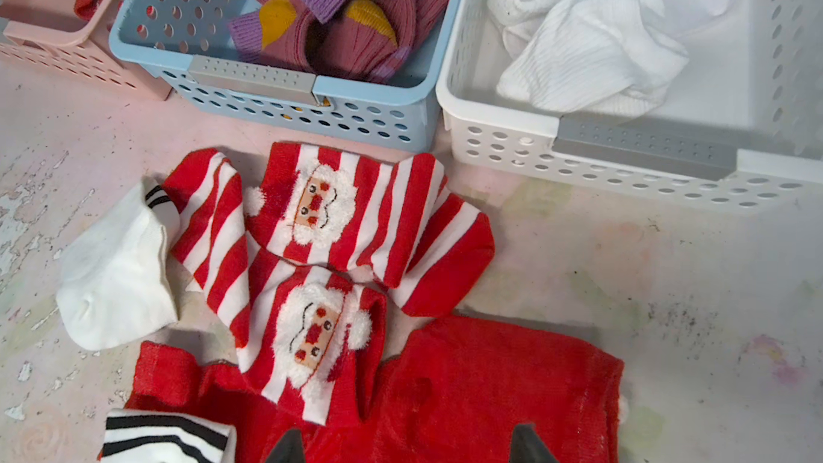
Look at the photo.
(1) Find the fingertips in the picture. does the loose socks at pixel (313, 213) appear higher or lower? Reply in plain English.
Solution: The loose socks at pixel (313, 213) is higher in the picture.
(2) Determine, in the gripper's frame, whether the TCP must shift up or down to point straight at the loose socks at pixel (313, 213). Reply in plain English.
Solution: It's down in the gripper's frame.
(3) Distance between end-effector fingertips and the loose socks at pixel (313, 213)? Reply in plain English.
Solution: 20.8 centimeters, roughly.
